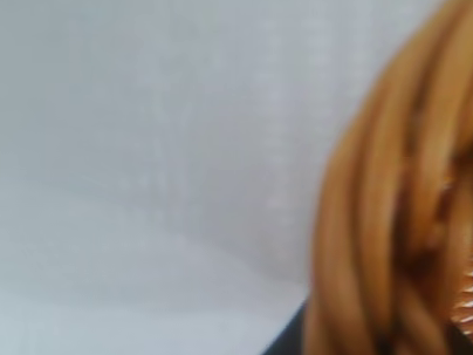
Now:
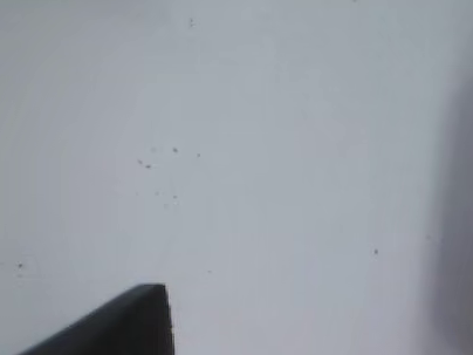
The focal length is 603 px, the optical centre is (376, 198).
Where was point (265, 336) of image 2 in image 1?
out of view
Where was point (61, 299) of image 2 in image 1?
out of view
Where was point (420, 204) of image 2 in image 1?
out of view
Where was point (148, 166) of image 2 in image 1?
out of view
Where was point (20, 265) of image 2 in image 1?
out of view
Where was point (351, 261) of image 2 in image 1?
out of view
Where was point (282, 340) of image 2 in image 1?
out of view
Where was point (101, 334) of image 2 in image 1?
on the gripper
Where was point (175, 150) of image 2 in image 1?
out of view
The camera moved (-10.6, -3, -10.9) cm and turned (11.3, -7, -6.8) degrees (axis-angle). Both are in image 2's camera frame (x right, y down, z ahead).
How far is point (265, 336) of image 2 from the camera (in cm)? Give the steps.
Match in image 1: out of view, so can't triangulate
Estimated depth ≈ 28.8 cm
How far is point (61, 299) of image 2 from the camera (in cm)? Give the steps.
Match in image 1: out of view, so can't triangulate
Estimated depth ≈ 27.3 cm
